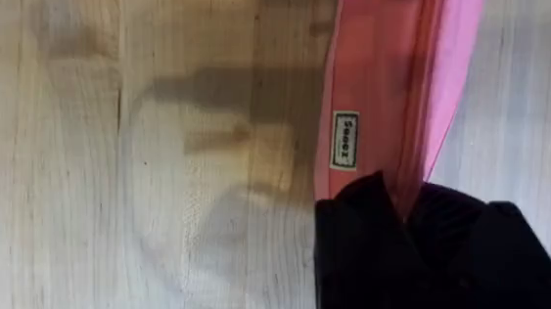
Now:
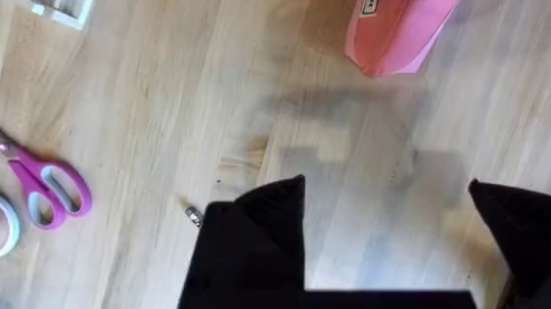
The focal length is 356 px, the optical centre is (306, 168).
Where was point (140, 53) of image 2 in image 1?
[8, 281]
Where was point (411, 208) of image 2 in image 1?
out of view
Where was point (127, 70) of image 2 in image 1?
out of view
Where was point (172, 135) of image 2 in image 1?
out of view
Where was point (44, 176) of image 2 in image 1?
out of view
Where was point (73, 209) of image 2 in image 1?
out of view
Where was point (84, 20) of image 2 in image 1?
out of view
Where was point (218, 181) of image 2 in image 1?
out of view
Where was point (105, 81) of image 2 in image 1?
out of view
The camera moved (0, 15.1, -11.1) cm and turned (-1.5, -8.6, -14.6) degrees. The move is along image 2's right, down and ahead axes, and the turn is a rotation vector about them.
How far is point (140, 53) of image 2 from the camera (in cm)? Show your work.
Match in image 1: (8, 281)
Lens distortion: small
Corrected for the turn = (8, 281) rotated by (1.5, 8.6, 14.6) degrees = (75, 196)
Shift in y = 196 − 53 = 143 px
Pixels from centre = 196 − 168 = 28 px
Depth = (focal length × move down − pixels from centre × move ahead) ÷ shift = (356 × 15.1 − 28 × (-11.1)) ÷ 143 = (5375.6 − (-310.8)) ÷ 143 = 5686.4 ÷ 143 = 39.8 cm
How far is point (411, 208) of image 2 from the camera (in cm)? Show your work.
Match in image 1: out of view, so can't triangulate
Depth by eye ≈ 38.3 cm
